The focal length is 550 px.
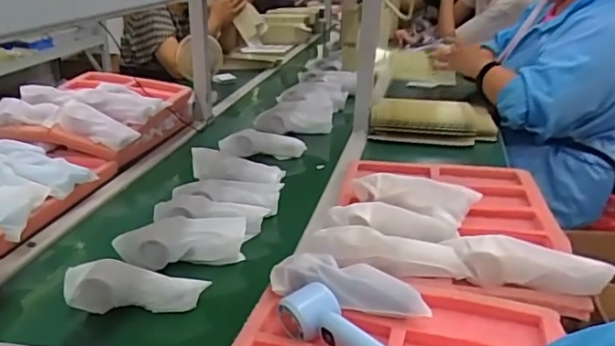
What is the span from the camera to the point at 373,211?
860 mm

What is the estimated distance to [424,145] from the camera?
4.406 feet

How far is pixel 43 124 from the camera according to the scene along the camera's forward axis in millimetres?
1155

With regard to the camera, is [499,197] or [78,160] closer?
[499,197]

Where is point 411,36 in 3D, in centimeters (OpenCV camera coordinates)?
(41.7, -57.7, 259.7)

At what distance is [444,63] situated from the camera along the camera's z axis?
1591 millimetres

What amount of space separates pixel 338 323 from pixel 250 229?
34.9cm

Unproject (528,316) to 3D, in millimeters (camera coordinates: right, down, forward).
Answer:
(249, 170, 682)

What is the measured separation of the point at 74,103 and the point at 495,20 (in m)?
1.612

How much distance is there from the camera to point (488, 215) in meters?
0.971

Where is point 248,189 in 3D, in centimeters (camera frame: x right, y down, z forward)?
(-10.9, 3.0, 97.9)

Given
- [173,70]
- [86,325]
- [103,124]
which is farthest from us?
[173,70]

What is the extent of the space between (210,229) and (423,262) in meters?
0.304

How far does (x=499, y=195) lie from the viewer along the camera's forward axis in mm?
1038

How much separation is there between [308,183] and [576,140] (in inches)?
27.03

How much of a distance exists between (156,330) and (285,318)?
206mm

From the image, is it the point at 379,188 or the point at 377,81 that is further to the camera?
the point at 377,81

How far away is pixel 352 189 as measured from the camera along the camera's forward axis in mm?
997

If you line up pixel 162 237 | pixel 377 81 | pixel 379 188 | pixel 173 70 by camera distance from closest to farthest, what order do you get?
1. pixel 162 237
2. pixel 379 188
3. pixel 377 81
4. pixel 173 70

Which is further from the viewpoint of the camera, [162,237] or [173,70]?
[173,70]

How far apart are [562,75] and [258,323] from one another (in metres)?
1.028

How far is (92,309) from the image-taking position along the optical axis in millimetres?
680

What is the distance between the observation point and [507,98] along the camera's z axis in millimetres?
1393
